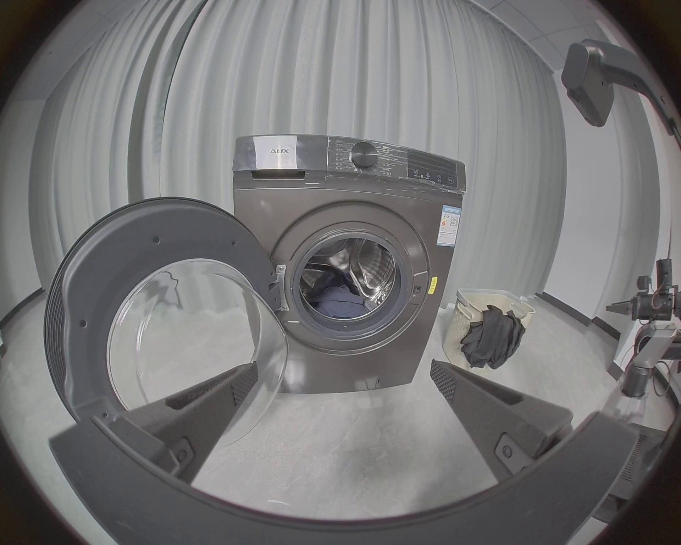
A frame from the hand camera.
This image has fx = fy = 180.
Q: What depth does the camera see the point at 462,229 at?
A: 42.3 inches.
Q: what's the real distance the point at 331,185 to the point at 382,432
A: 30.5 inches.
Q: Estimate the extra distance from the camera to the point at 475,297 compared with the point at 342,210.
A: 16.3 inches.
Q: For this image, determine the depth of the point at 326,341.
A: 21.6 inches.
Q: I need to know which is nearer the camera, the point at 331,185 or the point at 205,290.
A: The point at 205,290.
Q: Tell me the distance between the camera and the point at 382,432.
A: 19.8 inches.
